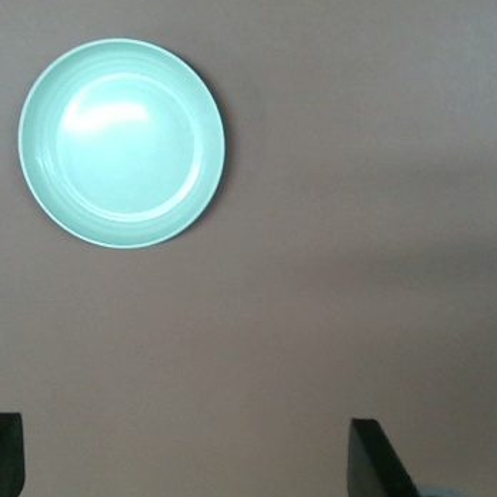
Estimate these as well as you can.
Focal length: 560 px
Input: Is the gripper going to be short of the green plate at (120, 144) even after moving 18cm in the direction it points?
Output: yep
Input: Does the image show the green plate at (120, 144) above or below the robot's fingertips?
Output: above
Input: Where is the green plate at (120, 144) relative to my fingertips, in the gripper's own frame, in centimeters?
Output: 9.1cm left, then 11.9cm up, then 40.1cm forward
